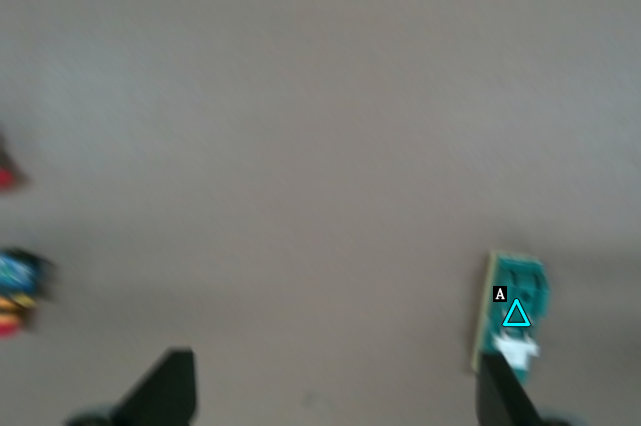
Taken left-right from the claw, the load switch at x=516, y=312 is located 0.146 metres right.
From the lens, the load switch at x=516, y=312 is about 0.435 metres away.
